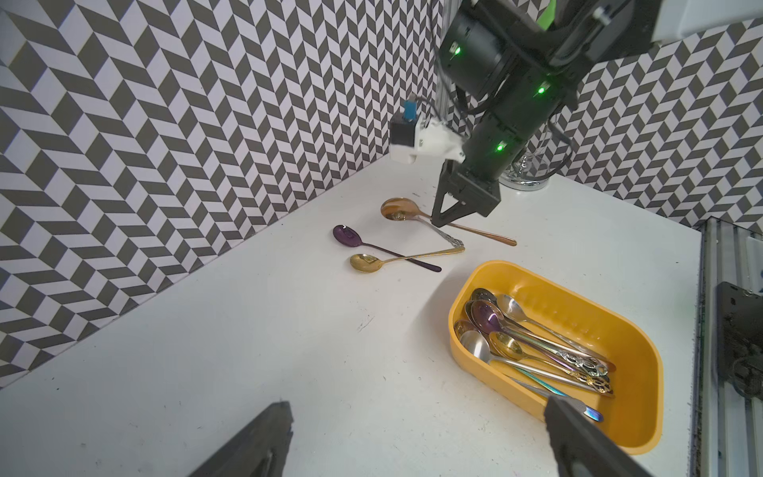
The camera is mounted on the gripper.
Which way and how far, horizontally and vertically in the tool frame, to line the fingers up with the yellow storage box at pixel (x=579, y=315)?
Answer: Right 253 mm, down 155 mm
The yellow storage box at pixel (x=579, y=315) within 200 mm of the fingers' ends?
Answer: No
